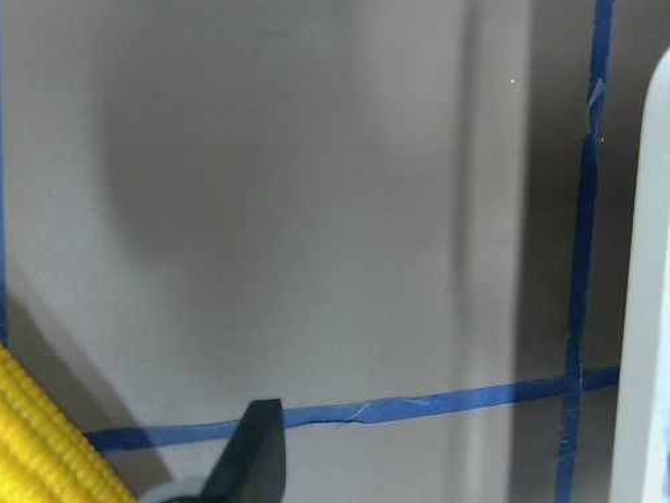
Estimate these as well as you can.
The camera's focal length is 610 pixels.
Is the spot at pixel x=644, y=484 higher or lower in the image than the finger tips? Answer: lower
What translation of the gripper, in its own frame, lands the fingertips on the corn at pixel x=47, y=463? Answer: left by 12.8 cm / down by 3.0 cm / forward by 2.4 cm
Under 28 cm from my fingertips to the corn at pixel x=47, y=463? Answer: yes
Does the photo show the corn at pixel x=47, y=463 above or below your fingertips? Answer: below
